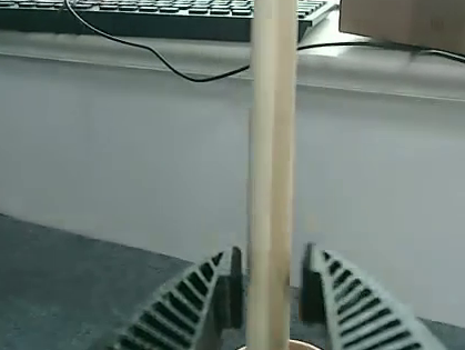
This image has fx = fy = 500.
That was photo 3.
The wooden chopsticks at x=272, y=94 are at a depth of 12 centimetres.
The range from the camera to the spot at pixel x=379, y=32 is 42 centimetres.
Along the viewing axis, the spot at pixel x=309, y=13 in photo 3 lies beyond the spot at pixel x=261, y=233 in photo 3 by 35 centimetres.
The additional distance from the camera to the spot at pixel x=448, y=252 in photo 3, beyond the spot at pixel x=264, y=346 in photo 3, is 34 centimetres.
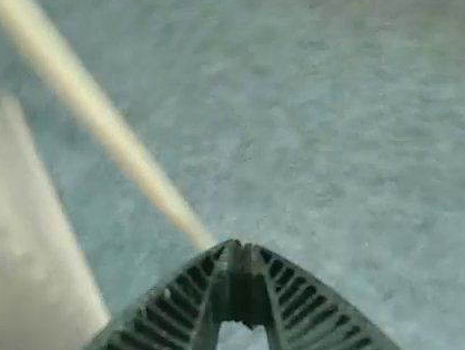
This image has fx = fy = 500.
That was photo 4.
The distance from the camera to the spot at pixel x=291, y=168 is 25 centimetres.
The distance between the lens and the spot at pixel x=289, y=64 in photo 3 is 12 centimetres.
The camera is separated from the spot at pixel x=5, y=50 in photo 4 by 28 centimetres.
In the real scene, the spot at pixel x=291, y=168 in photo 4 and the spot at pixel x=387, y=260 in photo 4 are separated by 6 centimetres, point to point.
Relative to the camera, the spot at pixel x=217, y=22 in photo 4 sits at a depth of 30 centimetres.
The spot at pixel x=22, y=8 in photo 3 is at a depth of 57 centimetres.
